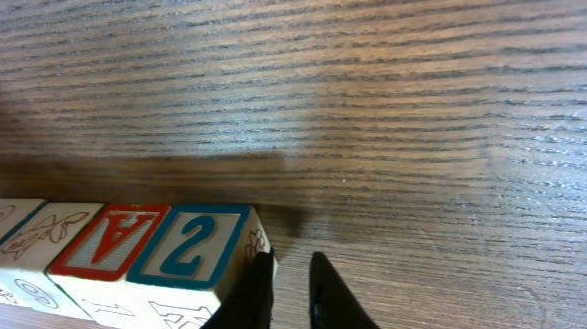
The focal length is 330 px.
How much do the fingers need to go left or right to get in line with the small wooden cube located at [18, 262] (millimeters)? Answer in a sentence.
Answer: The left-right offset of the small wooden cube located at [18, 262] with respect to the end effector is 85 millimeters to the left.
